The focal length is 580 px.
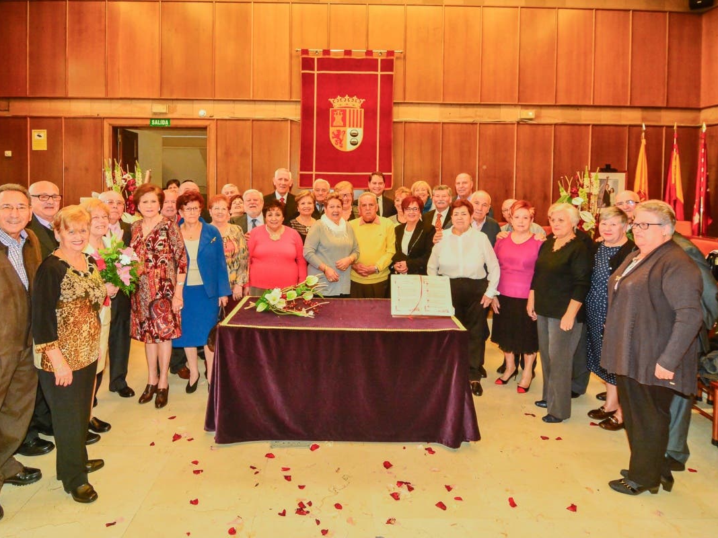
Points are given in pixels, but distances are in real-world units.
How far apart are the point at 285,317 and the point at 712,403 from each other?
3.23m

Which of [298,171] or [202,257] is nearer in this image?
[202,257]

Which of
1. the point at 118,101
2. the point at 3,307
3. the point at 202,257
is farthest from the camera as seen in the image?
the point at 118,101

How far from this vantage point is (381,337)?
3718mm

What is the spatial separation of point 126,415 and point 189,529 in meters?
1.78

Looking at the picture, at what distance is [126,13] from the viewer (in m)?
9.92

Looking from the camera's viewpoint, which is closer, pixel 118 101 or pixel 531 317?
pixel 531 317

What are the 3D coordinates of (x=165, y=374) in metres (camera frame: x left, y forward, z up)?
(1.56, 4.64, -0.85)

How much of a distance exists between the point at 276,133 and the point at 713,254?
685 cm

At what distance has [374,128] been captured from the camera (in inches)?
396

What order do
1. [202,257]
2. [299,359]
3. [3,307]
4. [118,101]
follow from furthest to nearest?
[118,101], [202,257], [299,359], [3,307]

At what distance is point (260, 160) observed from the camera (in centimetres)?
1022

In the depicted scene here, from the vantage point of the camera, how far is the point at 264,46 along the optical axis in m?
10.0

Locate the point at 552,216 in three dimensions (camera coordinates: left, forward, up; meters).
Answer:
(-1.43, 4.35, 0.39)

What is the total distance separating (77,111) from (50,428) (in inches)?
306

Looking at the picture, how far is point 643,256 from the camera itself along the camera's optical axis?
3202 mm

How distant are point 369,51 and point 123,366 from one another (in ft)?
23.6

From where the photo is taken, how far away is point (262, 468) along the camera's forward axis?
3.50m

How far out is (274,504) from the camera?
3.08 m

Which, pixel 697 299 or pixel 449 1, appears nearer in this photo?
pixel 697 299

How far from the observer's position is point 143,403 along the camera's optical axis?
4.60 metres

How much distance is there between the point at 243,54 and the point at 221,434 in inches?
313

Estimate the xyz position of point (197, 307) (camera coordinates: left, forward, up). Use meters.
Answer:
(1.31, 4.69, -0.31)
